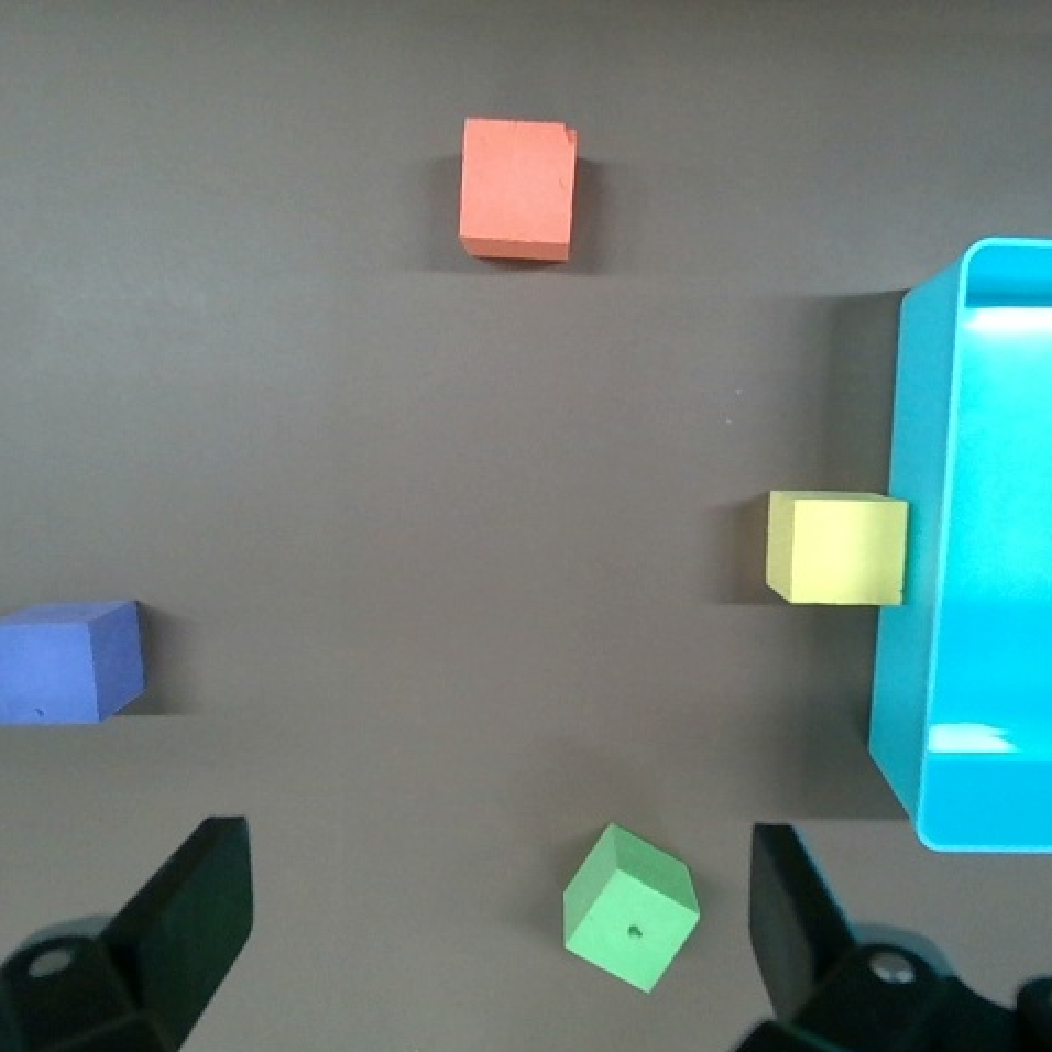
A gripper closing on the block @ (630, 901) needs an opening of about 0.078 meters.
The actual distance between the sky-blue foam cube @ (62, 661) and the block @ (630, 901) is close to 0.354 meters.
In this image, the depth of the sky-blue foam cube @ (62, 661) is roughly 0.479 meters.
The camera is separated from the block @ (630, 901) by 0.499 meters.
